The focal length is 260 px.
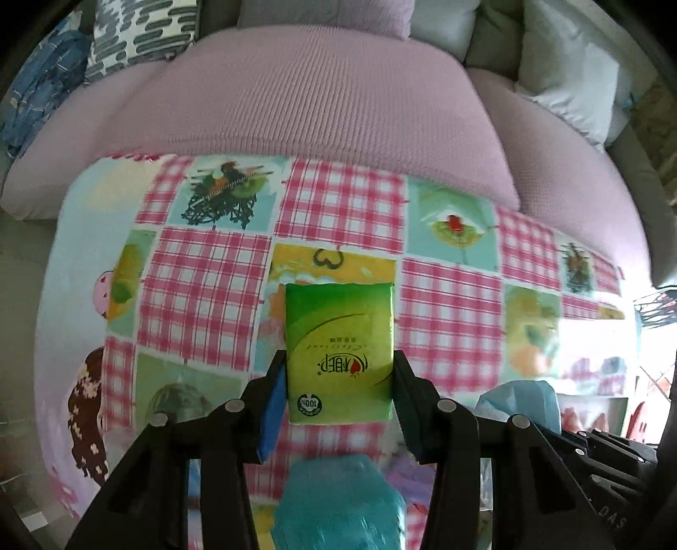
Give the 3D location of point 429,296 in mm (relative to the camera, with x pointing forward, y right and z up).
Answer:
(233, 86, -5)

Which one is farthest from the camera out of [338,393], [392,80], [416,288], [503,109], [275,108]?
[503,109]

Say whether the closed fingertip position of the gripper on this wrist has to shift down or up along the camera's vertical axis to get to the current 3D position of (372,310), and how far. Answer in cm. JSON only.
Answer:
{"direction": "up", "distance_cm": 2.7}

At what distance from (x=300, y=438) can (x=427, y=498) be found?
128 mm

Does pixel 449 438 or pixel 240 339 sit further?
pixel 240 339

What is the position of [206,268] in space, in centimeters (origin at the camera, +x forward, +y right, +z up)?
(21.7, -12.0, 2.1)

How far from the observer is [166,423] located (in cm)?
6.4

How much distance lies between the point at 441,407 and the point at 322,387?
0.048 metres

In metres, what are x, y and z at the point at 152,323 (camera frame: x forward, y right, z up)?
(0.199, -0.174, -0.031)

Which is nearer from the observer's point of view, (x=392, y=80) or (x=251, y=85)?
(x=251, y=85)

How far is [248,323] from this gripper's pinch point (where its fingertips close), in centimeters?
11.0

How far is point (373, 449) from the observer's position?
198mm

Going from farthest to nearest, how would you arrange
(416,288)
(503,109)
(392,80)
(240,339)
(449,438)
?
(503,109) > (392,80) > (416,288) > (240,339) > (449,438)

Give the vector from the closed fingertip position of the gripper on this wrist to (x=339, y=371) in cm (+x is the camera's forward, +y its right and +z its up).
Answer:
(-2.9, 0.1, 0.2)

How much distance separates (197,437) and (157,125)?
42.9 cm

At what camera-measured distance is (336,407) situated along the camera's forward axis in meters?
0.102

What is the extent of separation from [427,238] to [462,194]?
8.6 centimetres

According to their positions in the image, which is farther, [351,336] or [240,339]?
[240,339]

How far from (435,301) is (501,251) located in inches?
4.43

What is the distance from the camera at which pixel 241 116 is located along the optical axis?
0.909ft

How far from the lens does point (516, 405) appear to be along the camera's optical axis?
122mm

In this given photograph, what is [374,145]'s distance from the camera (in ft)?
0.920

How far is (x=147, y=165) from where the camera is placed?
23.7 cm

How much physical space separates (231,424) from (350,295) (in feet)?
0.216

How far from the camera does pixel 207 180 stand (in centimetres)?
23.7

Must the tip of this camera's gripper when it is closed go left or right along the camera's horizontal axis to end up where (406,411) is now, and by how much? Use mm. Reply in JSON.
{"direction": "right", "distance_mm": 25}

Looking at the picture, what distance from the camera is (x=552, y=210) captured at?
312 millimetres
